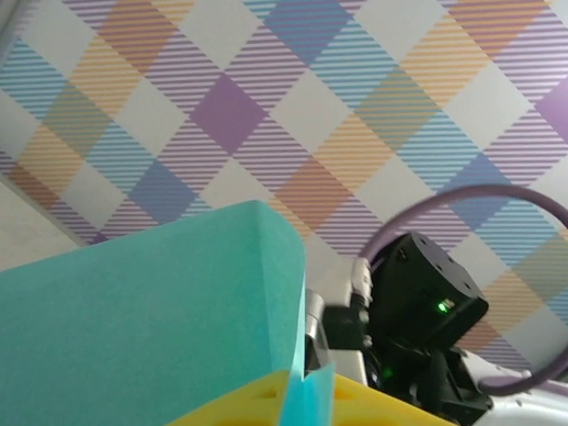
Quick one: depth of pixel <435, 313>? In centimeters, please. About 25 cm.
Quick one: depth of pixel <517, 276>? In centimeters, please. About 68 cm.
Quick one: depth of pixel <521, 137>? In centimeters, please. About 61 cm.
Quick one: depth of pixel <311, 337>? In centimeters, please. About 18 cm.
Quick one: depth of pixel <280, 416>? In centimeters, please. About 7 cm.
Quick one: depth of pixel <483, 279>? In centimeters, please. About 69 cm.
